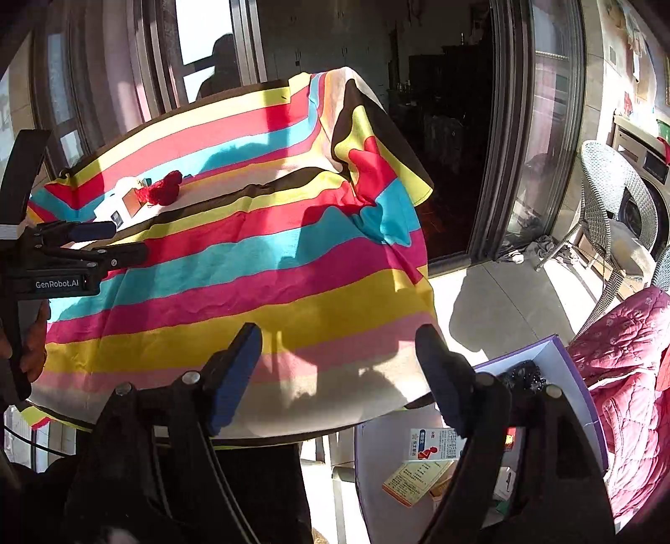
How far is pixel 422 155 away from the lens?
2160 mm

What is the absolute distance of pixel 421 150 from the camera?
7.376 ft

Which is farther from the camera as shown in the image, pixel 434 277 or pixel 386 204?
pixel 434 277

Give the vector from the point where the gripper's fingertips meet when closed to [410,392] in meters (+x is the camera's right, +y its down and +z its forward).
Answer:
(0.046, 0.051, 0.021)

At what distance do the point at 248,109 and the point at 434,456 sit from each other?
69.9cm

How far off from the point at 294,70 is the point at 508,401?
460.0 cm

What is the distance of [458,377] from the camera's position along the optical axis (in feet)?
0.243

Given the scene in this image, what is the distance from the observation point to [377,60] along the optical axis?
339.9cm

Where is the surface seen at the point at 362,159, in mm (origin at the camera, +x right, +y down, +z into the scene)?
(25, -107, 257)

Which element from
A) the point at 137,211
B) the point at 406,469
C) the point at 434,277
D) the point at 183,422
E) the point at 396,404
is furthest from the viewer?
the point at 434,277

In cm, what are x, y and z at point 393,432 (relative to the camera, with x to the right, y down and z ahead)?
(7.1, 22.2, 27.4)

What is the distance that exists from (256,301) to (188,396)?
15.1cm

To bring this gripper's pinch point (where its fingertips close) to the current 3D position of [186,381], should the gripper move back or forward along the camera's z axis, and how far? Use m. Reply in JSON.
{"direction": "back", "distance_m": 0.061}

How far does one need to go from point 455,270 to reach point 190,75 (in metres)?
1.286

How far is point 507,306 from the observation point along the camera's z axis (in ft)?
3.078

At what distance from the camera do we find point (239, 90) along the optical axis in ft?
1.516

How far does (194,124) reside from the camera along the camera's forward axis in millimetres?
471

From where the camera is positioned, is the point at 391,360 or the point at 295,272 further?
the point at 295,272

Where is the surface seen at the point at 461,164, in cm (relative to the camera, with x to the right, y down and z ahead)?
(93.1, -73.1, 169.9)

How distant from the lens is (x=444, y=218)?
4.697ft

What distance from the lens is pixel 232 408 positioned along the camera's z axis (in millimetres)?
72

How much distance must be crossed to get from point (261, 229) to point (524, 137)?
1.006m

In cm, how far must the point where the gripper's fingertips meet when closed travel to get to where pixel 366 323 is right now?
5.9

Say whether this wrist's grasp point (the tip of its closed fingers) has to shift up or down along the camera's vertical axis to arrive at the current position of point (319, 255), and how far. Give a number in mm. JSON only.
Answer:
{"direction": "up", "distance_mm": 41}

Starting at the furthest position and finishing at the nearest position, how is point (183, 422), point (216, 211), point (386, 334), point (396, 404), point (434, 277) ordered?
point (434, 277), point (216, 211), point (386, 334), point (396, 404), point (183, 422)

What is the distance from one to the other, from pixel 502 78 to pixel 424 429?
3.376 feet
